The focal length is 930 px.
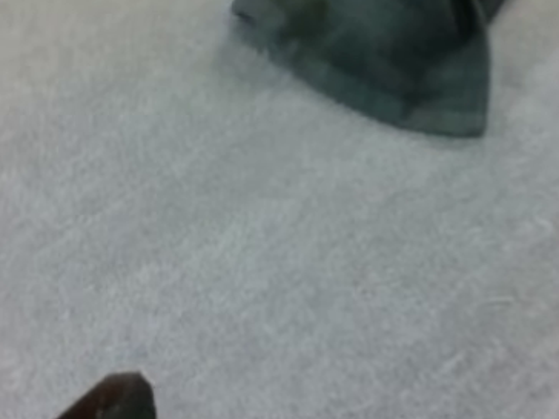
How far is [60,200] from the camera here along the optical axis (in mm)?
513

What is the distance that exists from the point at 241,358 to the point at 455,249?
0.426 ft

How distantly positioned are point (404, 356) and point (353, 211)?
0.093 m

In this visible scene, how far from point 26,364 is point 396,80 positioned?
0.843 ft

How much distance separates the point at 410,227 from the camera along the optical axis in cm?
50.6

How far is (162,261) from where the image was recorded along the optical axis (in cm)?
49.0

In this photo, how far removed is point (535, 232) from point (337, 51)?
160mm

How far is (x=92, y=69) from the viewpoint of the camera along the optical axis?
57.2cm

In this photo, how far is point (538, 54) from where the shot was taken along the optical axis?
59.1 centimetres

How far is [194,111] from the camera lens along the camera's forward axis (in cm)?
55.4

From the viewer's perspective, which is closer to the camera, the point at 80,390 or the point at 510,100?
the point at 80,390

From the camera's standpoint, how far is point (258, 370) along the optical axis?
453mm

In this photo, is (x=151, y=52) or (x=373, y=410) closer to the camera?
(x=373, y=410)

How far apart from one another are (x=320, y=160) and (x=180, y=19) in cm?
14.2

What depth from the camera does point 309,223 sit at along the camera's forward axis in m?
0.507

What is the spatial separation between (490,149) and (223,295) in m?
0.182

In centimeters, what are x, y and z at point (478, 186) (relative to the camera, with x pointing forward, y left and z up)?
(52.5, -11.3, 1.3)

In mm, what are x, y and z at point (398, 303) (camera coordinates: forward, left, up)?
(477, -61, -48)

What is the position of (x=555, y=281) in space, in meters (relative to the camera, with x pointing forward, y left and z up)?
(0.486, -0.146, -0.038)

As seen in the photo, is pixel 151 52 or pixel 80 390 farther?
pixel 151 52

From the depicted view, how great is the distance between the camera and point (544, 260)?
1.622 ft
